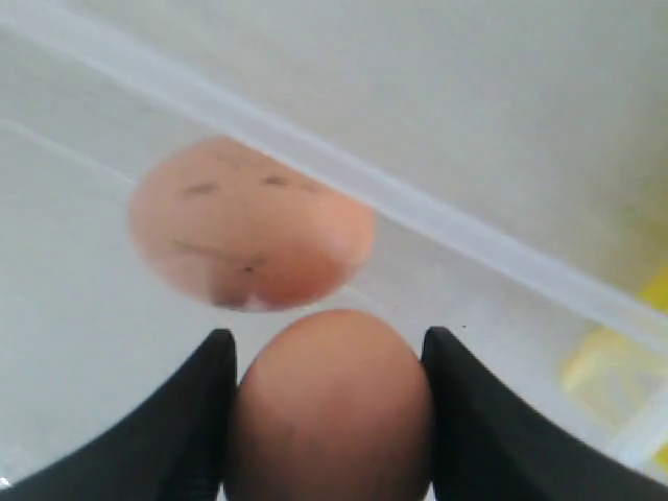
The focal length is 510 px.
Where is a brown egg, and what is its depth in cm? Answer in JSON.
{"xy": [330, 422], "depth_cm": 8.3}
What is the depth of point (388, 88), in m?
0.148
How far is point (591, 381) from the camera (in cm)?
17.1
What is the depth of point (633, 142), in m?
0.148
